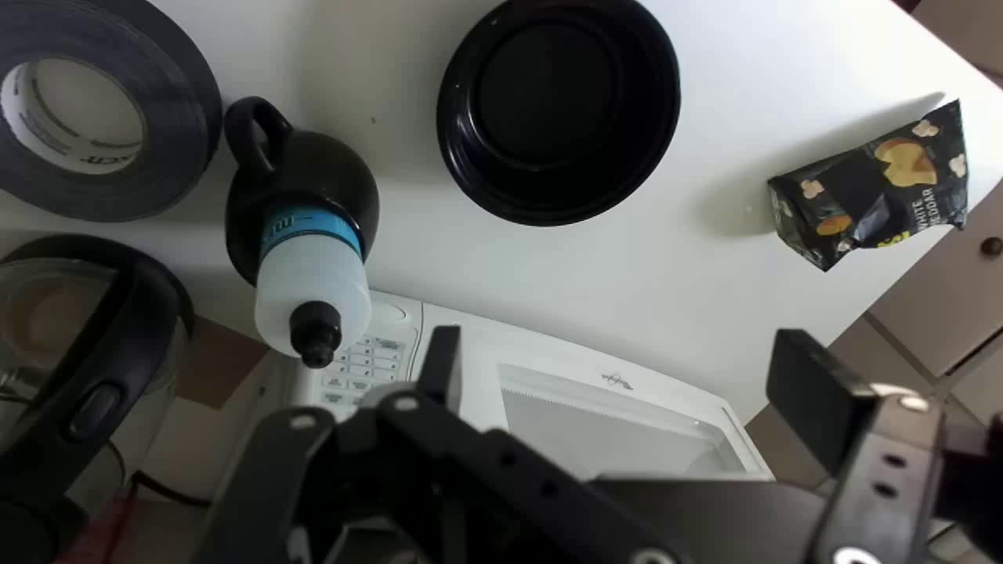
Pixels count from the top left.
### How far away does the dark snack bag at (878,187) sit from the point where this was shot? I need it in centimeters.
50.9 centimeters

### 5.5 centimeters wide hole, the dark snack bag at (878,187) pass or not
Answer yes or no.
No

